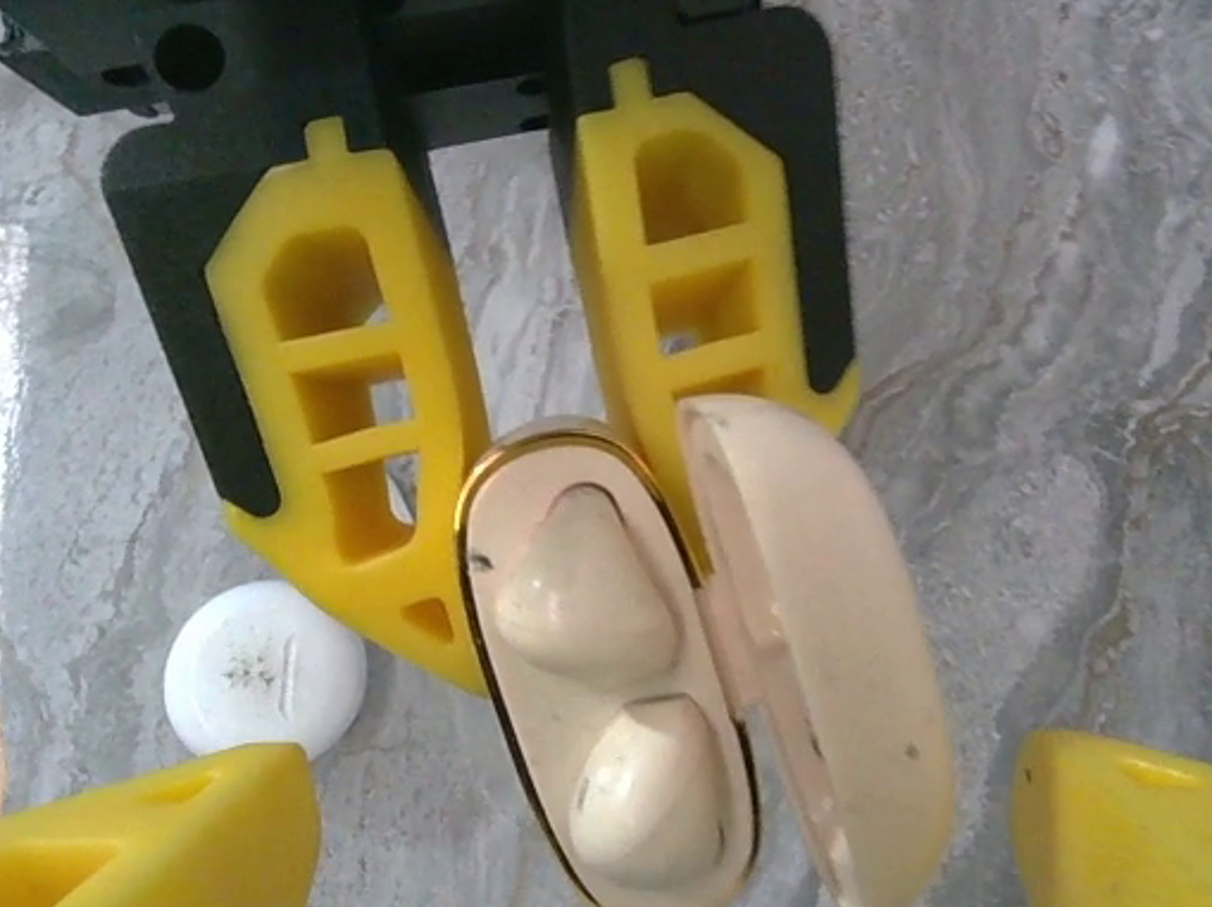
Input: Quick one: is the earbud @ x=646, y=808 under 1.1 inches wide? (yes/no)
Output: Yes
